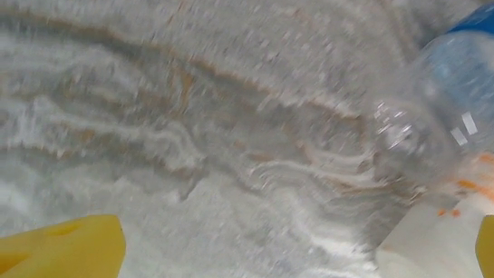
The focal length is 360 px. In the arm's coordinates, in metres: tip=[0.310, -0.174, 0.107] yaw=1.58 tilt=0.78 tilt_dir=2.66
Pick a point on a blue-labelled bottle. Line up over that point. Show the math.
Blue-labelled bottle: at (469, 84)
Going straight down, the gripper lands at: (221, 211)
Offset right in the picture: about 0.122 m
Offset up in the picture: about 0.065 m
Picture right, in the arm's axes = (cos(yaw), sin(yaw)) = (cos(1.58), sin(1.58)) = (-0.009, 1.000)
Picture up, in the arm's axes = (-sin(yaw), cos(yaw)) = (-1.000, -0.009)
Move = offset right * picture right + offset up * picture up = 0.122 * (-0.009, 1.000) + 0.065 * (-1.000, -0.009) = (-0.066, 0.121) m
Goal = tip + move = (0.310, -0.174) + (-0.066, 0.121) = (0.244, -0.053) m
Distance to move = sqrt((-0.066)^2 + 0.121^2) = 0.138 m
Lined up already (within 0.02 m)? 0.138 >= 0.02, so no
